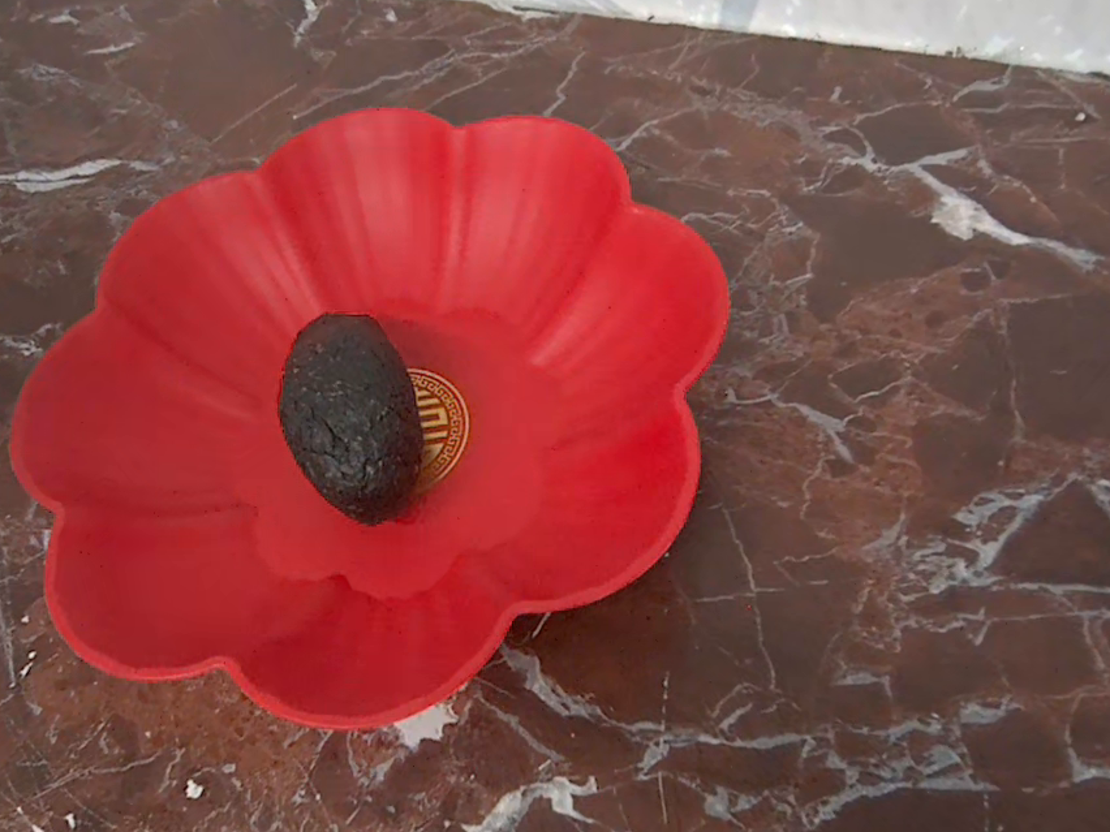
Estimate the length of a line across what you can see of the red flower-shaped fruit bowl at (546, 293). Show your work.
Actual span ≈ 24.6 cm
Edges: (49, 608), (671, 217)
Span in pixels = sqrt((671 - 49)^2 + (608 - 217)^2) = 735 px
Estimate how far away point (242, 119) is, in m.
0.482
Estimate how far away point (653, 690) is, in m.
0.288
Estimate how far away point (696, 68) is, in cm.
44.7
